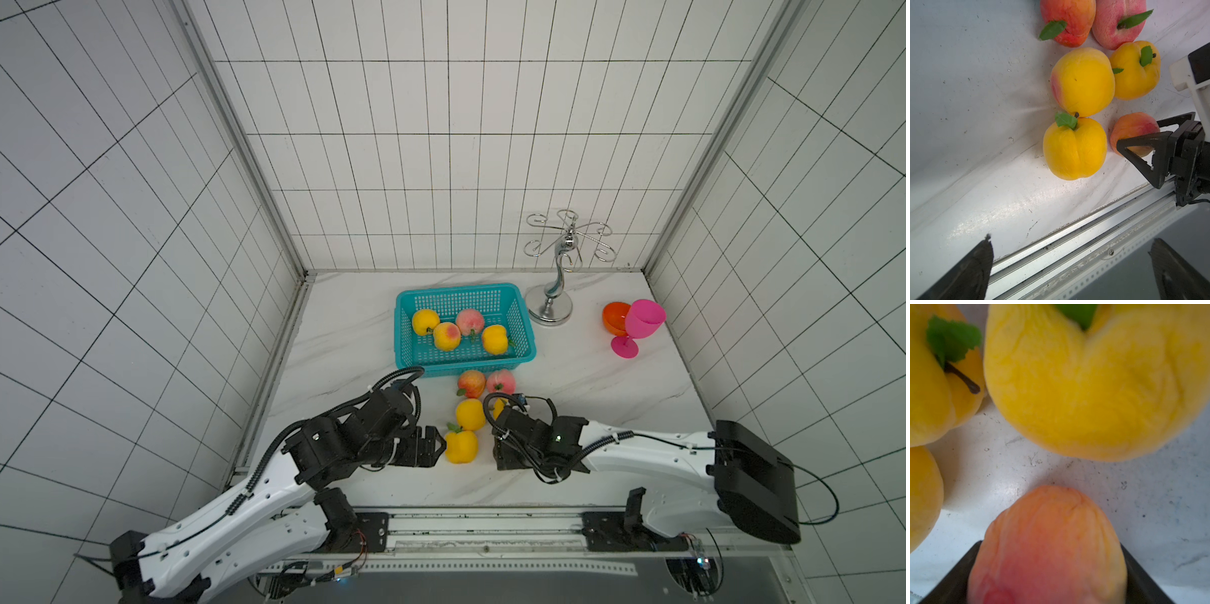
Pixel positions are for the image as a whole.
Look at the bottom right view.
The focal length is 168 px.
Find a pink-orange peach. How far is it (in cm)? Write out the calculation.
Pixel: (1049, 538)
Endpoints: (981, 544), (1120, 544)
Apparent span = 1120 - 981 = 139 px
Real span ≈ 5.6 cm
Distance from the camera = focal length * real span / apparent span = 168 * 5.6 / 139 = 6.8 cm
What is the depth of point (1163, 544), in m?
0.102
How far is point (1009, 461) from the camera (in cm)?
11.9
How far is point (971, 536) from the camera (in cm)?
13.4
